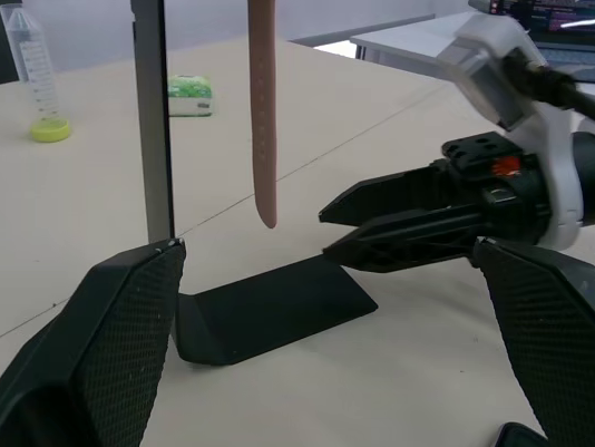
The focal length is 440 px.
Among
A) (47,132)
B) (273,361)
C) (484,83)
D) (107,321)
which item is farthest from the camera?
(47,132)

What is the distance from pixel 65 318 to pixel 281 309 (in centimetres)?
18.7

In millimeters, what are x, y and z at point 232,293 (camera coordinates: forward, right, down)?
(253, -38, 40)

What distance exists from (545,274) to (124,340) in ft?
0.23

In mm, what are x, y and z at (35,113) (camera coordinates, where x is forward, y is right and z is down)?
(404, -246, -103)

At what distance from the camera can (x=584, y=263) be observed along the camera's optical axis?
0.07 m

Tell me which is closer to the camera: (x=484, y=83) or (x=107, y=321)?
(x=107, y=321)

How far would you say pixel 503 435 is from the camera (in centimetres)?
19.3

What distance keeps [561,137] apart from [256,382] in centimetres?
17.5

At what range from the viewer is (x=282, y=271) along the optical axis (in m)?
0.27

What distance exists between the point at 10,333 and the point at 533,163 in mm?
274

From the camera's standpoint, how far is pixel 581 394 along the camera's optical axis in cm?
6.7

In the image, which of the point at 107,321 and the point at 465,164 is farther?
the point at 465,164

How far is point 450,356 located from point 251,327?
106 mm

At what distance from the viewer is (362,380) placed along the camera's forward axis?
217mm

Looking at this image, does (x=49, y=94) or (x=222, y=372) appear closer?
(x=222, y=372)

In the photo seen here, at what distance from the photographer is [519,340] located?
0.08 m

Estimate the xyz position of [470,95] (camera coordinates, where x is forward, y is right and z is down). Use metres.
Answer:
(0.186, 0.075, -0.055)

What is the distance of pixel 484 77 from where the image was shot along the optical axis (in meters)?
0.17

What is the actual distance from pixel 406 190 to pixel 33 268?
0.23 m

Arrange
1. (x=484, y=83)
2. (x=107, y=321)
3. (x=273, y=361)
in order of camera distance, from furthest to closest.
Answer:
(x=273, y=361) > (x=484, y=83) > (x=107, y=321)

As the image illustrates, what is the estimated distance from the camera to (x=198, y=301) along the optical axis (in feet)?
0.81

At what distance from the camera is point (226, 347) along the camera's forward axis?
0.735ft
